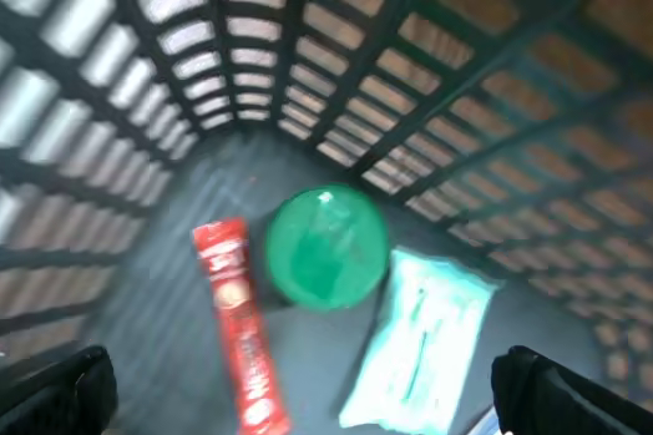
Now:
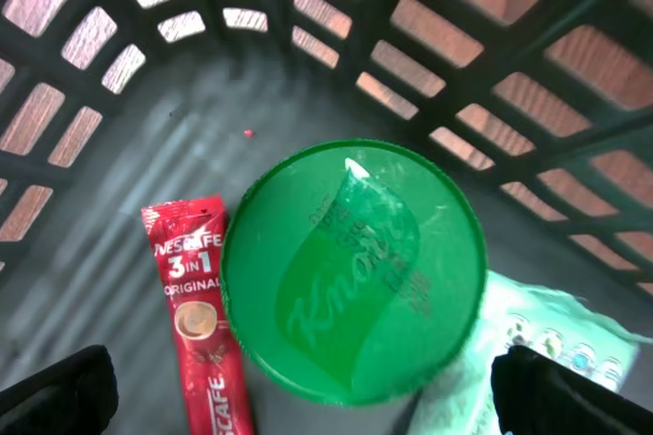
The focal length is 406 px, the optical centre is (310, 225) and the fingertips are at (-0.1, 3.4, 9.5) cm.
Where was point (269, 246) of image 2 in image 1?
[287, 237]
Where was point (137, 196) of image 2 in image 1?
[187, 222]
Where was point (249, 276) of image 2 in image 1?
[278, 251]
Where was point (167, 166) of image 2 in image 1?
[204, 202]
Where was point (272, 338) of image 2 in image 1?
[289, 282]
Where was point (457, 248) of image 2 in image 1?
[374, 234]
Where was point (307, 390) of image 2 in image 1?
[308, 304]
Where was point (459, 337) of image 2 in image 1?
[379, 279]
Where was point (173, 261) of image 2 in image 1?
[213, 260]
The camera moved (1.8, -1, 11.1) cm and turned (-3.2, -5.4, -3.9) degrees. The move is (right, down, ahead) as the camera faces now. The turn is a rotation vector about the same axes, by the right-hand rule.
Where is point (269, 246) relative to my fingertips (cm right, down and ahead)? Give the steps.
In image 1: (287, 237)
Lens distortion: too large to triangulate
Depth by eye ≈ 9.7 cm
Right of the camera = (x - centre x) × depth / focal length = (269 - 310) × 9.7 / 406 = -1.0 cm
Down from the camera = (y - centre y) × depth / focal length = (246 - 225) × 9.7 / 406 = 0.5 cm
Offset = (right, down, depth) - fingertips = (-1.0, 0.5, 9.7) - (-0.1, 3.4, 9.5) = (-0.9, -2.9, 0.2) cm
Between the fingers? no
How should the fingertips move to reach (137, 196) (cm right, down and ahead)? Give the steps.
In image 1: (187, 222)
Lens distortion: small
Corrected for the turn = (187, 222) rotated by (3.2, 5.4, 3.9) degrees = (229, 193)
Disparity in x = 229 - 137 = 92 px
Pixels from centre = 229 - 310 = -81 px
Depth = (focal length × move right - pixels from centre × move ahead) / disparity = (406 × 1.8 - (-81) × 11.1) / 92 = (730.8 - (-899.1)) / 92 = 1629.9 / 92 = 17.7 cm
Right of the camera = (x - centre x) × depth / focal length = (137 - 310) × 17.7 / 406 = -7.5 cm
Down from the camera = (y - centre y) × depth / focal length = (196 - 225) × 17.7 / 406 = -1.3 cm
Offset = (right, down, depth) - fingertips = (-7.5, -1.3, 17.7) - (-0.1, 3.4, 9.5) = (-7.4, -4.7, 8.2) cm
Between the fingers? no
